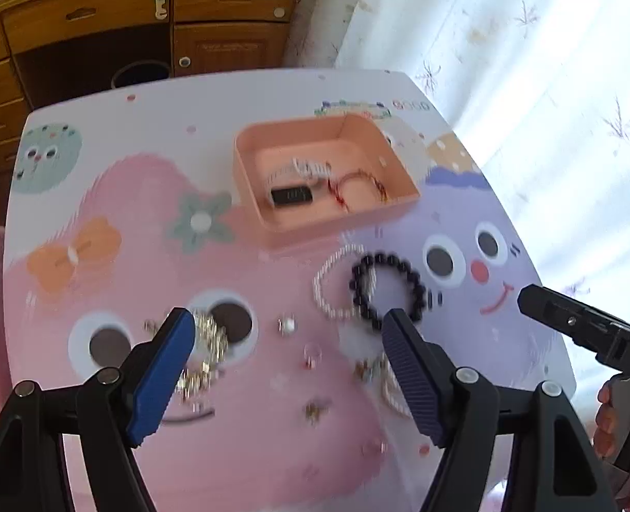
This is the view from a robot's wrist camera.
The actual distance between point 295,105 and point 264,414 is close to 38.3 centimeters.
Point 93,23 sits 49.2 centimeters from the camera.
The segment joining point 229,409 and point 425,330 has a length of 21.2 centimeters.
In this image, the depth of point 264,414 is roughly 24.8 centimeters.
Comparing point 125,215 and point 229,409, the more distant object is point 125,215.
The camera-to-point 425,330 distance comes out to 32.2 centimeters.
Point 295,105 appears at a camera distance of 40.8 centimeters.
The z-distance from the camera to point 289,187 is 33.5 centimeters.
